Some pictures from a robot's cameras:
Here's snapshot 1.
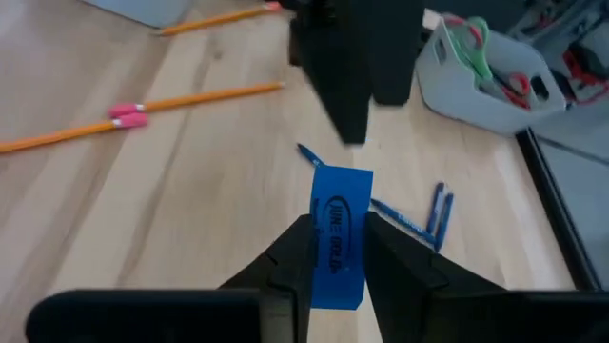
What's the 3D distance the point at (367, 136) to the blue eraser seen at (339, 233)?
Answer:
30.3cm.
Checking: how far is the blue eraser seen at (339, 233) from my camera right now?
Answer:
10.4cm.
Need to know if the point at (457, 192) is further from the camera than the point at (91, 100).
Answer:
Yes.
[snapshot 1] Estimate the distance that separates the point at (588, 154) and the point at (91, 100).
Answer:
312.0cm.
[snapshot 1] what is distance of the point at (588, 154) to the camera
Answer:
232.5cm.
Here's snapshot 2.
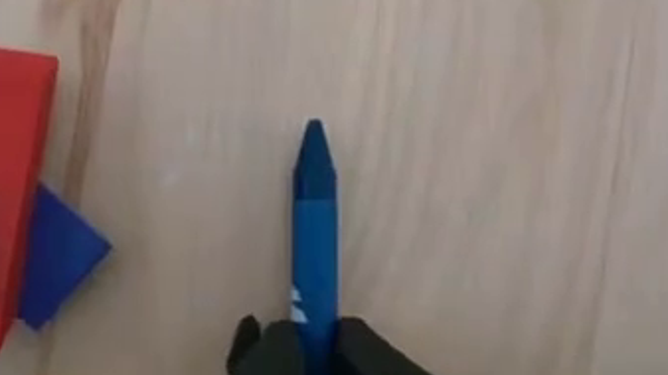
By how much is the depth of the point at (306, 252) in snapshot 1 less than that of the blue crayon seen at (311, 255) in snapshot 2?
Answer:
2.3cm.
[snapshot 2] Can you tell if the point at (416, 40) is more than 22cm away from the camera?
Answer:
No.
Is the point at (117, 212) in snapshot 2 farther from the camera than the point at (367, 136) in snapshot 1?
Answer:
No.
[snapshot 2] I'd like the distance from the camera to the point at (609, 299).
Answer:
11.1cm.
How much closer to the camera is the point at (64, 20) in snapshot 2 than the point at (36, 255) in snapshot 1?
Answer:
11.6cm.
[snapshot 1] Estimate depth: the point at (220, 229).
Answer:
27.0cm.
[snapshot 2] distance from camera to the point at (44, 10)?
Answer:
10.0cm.
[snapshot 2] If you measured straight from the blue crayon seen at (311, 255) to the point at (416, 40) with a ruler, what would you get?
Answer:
4.0cm.
